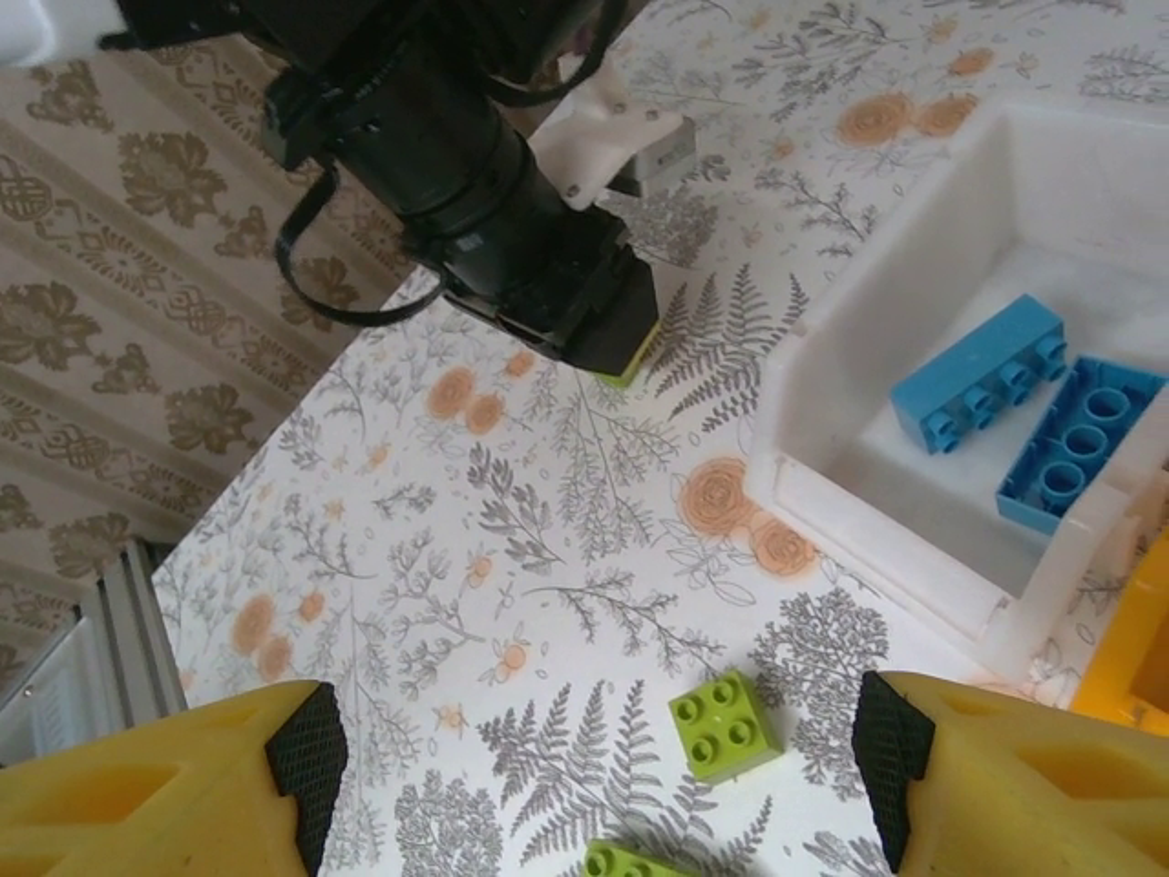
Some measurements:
is the green block at column 720, row 720 more than 77 mm across
A. Yes
B. No
B

With respect to the image's vertical axis, is the blue brick at column 989, row 373 displaced down or up from the green block at column 720, row 720?
A. up
B. down
A

If the robot picked up the green block at column 720, row 720, which horizontal direction would it need to carry it to reach the blue brick at column 989, row 373?
A. right
B. left
A

